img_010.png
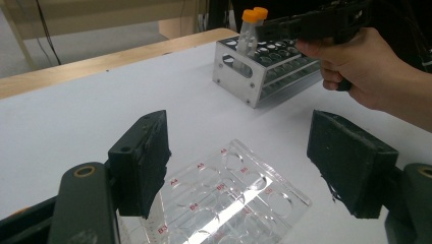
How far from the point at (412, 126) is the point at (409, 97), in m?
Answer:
0.165 metres.
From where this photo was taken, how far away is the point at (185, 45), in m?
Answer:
0.551 metres.
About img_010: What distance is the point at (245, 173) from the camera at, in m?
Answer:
0.170 metres.
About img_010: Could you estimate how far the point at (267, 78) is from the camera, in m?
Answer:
0.327 metres.
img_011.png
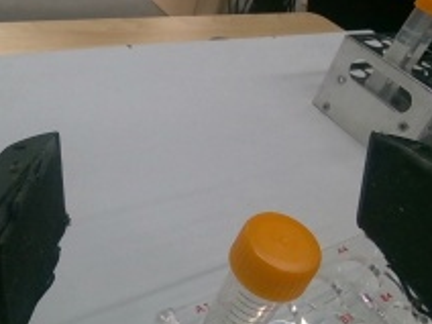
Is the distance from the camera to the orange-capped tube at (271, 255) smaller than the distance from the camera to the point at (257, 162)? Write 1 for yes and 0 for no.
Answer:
1
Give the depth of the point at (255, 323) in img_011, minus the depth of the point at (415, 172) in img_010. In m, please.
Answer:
0.060 metres.
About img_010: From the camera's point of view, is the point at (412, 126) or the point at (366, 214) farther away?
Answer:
The point at (412, 126).
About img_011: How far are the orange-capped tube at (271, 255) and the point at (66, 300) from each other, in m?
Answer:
0.141 metres.
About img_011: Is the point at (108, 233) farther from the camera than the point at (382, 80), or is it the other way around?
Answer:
The point at (382, 80).
